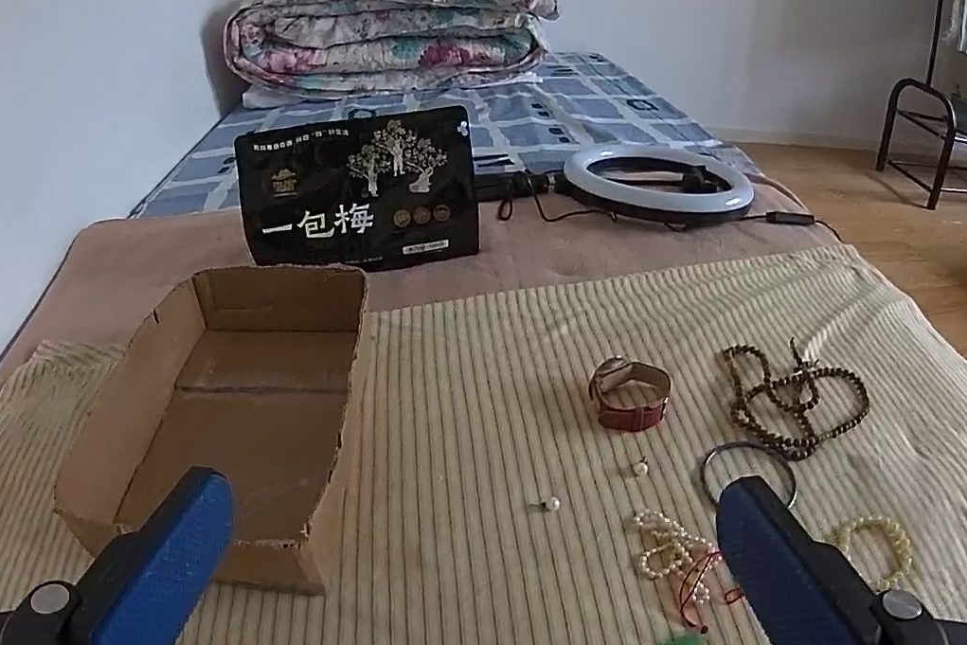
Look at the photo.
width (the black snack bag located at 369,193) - 15.1 cm
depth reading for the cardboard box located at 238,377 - 44.1 cm
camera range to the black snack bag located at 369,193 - 56.8 cm
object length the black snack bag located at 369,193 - 23.5 cm
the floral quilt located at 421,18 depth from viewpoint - 117.2 cm
